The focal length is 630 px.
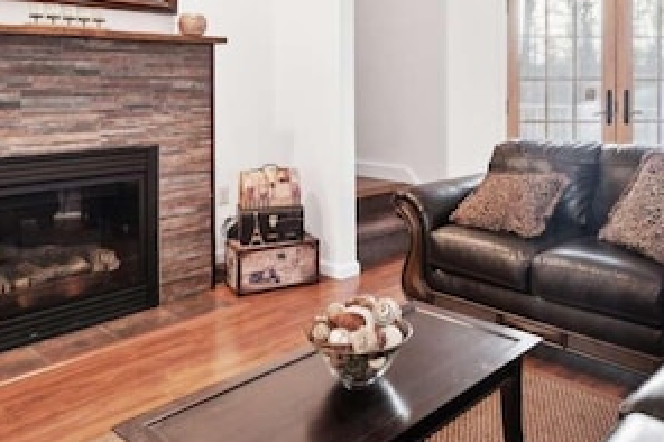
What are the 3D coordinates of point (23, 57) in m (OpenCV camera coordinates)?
(-1.40, -0.78, 3.11)

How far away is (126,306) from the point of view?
3.67 m

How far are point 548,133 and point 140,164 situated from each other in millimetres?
3025

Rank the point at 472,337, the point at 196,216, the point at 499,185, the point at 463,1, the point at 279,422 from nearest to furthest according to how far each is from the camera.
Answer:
1. the point at 279,422
2. the point at 472,337
3. the point at 499,185
4. the point at 196,216
5. the point at 463,1

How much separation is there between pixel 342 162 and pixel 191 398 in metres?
2.44

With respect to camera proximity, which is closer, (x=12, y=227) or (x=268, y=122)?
(x=12, y=227)

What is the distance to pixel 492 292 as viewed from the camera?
117 inches

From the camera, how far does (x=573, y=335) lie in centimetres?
267

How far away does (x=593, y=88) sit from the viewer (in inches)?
184

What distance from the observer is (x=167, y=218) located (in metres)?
3.75

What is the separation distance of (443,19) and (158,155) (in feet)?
7.83

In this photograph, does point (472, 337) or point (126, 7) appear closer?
point (472, 337)

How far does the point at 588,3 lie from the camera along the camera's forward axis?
4.56 metres

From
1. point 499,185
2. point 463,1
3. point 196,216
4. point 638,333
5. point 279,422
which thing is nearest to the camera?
point 279,422

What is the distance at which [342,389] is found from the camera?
1742 millimetres

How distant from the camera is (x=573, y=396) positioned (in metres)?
2.52

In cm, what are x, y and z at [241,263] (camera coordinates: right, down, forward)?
(-49, 22, 385)

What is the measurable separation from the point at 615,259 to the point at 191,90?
2471 mm

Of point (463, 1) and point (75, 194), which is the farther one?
point (463, 1)

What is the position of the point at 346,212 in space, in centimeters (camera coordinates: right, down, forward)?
(12, -8, 411)

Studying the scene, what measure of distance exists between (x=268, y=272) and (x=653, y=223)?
2229 mm

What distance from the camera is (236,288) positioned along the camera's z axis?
12.8 feet

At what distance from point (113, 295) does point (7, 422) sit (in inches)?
40.2
